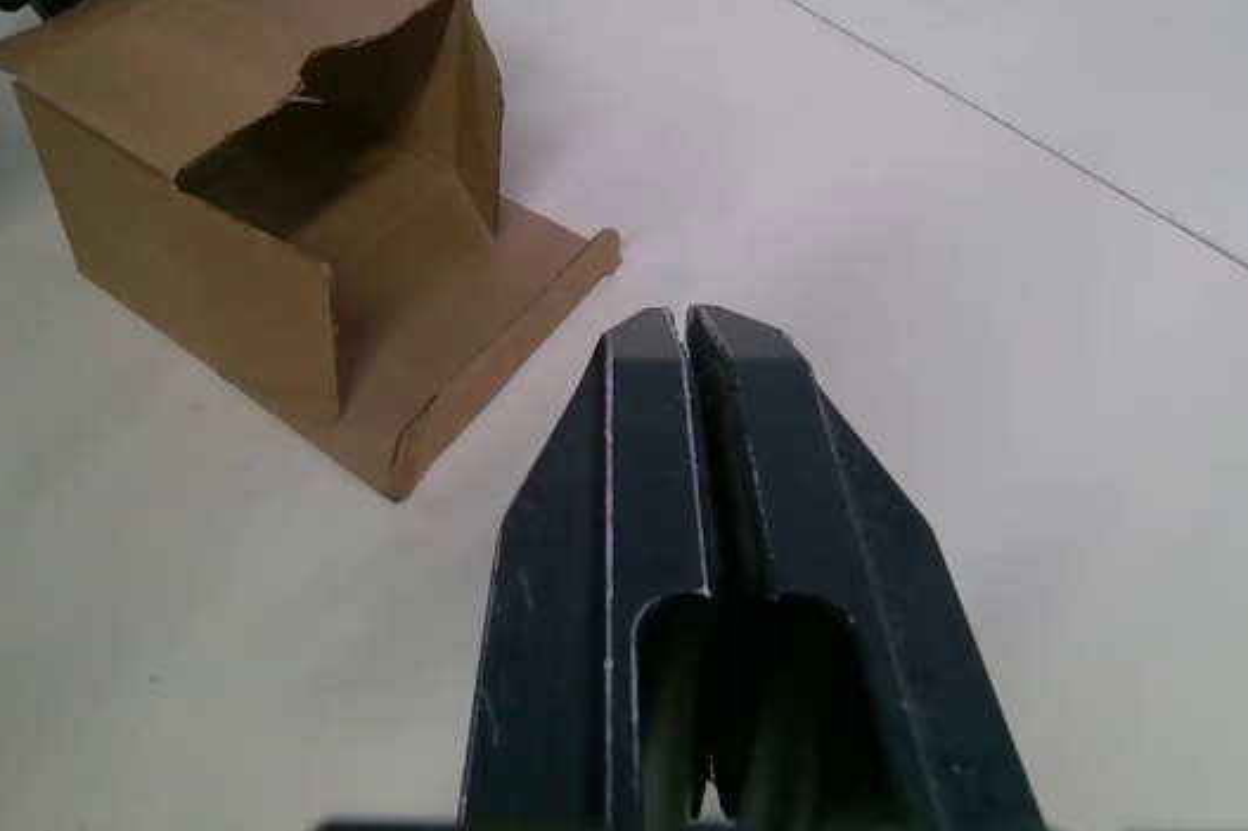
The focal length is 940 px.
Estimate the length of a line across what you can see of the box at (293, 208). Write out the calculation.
Physical size ≈ 12.1 cm
Edges: (131, 309), (499, 83)
Size in the image = √((499 − 131)² + (309 − 83)²) = 432 px
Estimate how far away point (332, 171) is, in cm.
30.2
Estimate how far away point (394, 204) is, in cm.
29.3
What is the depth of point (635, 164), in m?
0.31
